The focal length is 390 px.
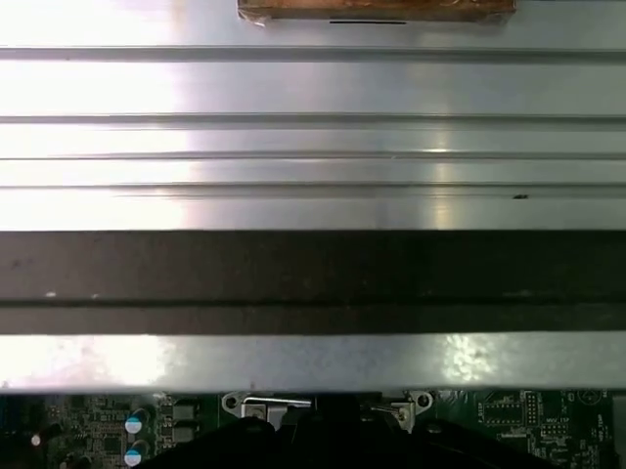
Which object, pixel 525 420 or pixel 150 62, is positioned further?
pixel 150 62

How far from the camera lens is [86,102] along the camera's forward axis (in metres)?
0.22

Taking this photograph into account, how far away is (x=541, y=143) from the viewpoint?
0.753 ft

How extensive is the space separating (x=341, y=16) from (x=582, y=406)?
0.24m

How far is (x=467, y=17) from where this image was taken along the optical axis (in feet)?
0.73

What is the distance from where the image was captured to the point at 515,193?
23.2 centimetres

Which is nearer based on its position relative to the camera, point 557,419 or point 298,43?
point 557,419

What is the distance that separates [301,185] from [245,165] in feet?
0.11

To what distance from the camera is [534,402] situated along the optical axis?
19.2cm

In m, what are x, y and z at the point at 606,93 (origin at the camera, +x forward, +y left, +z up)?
(0.229, -0.176, 0.087)

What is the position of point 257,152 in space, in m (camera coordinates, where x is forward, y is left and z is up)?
(0.227, 0.031, 0.050)

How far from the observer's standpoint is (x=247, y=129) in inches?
8.87

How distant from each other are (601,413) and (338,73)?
0.744 feet

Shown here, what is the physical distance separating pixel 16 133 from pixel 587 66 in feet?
1.11

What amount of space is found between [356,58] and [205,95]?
0.09 m

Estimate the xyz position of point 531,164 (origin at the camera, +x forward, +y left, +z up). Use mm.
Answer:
(231, -132, 44)

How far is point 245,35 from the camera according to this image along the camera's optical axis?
0.727 ft

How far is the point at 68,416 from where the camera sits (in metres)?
0.19

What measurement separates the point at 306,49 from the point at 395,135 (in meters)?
0.07

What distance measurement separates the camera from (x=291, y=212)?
0.23 metres

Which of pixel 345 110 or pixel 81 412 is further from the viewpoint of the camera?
pixel 345 110
